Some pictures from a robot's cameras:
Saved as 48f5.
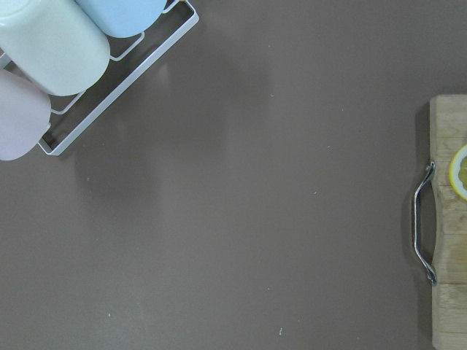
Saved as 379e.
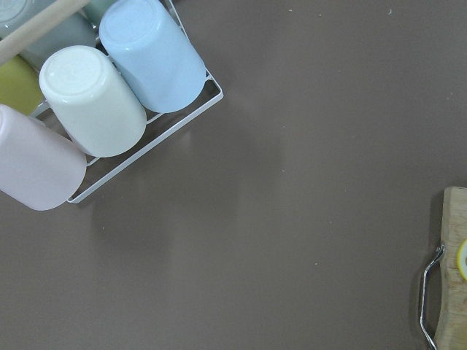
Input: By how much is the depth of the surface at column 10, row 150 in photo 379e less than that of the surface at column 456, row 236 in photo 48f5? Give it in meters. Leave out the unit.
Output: 0.056
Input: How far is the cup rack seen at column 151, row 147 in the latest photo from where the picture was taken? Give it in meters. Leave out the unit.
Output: 0.402
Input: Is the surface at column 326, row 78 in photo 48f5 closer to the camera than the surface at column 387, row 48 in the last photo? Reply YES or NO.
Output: YES
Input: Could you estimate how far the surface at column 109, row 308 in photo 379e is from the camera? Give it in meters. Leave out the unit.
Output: 0.374
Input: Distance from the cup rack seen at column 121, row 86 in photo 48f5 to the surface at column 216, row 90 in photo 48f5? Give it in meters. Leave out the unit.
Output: 0.104
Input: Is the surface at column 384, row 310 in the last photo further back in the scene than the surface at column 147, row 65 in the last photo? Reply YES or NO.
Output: YES
